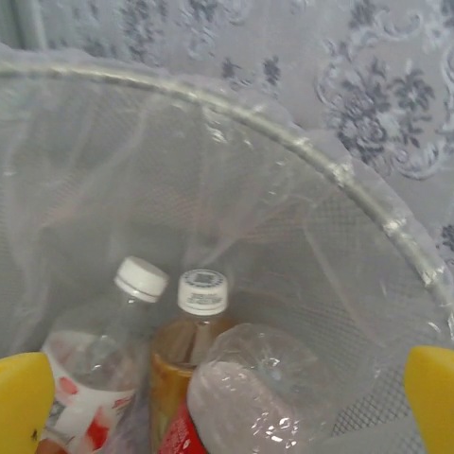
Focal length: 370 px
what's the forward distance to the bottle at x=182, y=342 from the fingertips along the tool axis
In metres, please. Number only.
0.099
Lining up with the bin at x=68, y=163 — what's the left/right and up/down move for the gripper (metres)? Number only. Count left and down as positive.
[+0.077, -0.023]
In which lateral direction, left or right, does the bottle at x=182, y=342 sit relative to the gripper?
left
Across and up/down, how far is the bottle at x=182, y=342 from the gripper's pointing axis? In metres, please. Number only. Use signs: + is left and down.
[+0.026, +0.083]
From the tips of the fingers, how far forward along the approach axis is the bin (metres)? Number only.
0.108
